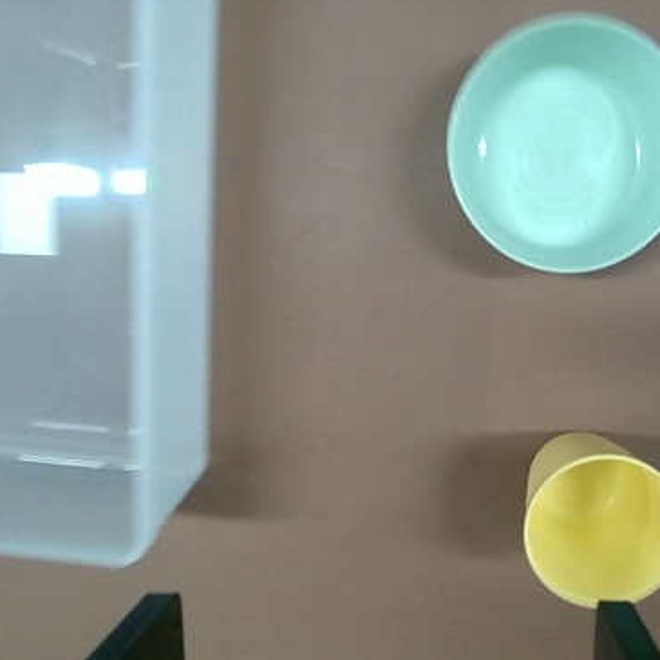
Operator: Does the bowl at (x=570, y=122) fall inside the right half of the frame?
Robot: Yes.
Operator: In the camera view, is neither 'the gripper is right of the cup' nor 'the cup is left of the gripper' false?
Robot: No.
